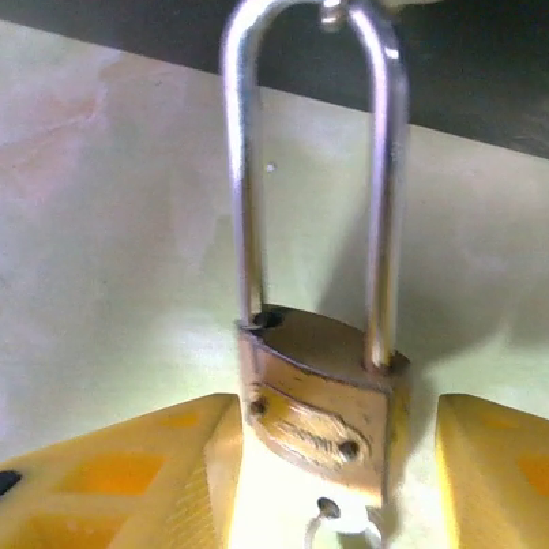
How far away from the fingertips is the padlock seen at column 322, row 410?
0.9 cm
